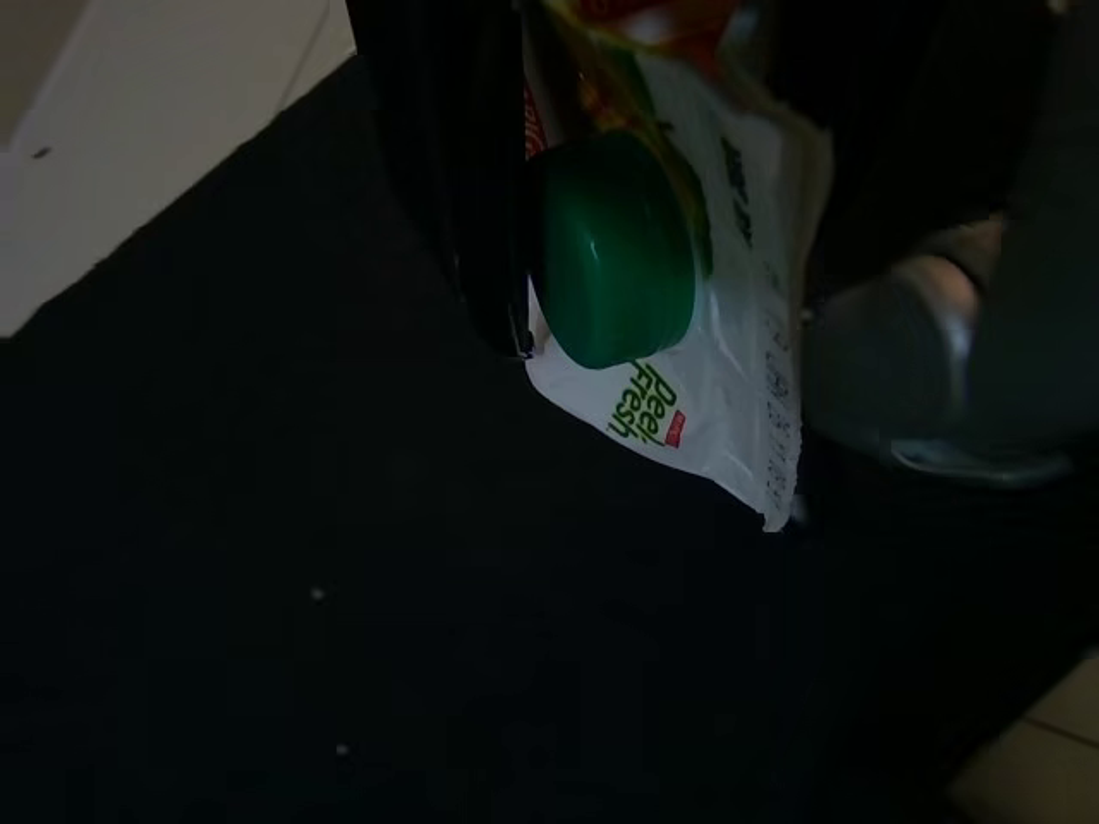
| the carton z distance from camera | 7.8 cm. |
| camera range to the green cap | 7.6 cm. |
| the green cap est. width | 2.1 cm. |
